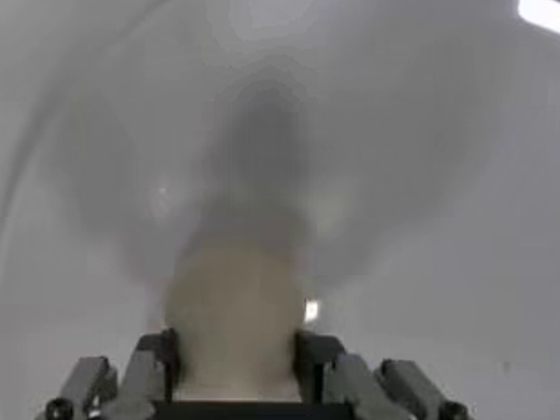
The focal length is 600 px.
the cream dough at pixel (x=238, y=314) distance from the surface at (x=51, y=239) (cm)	7.9
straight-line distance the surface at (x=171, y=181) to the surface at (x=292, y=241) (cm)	5.7
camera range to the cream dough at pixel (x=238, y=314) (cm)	23.4
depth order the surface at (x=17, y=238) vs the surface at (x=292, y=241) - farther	surface at (x=292, y=241)
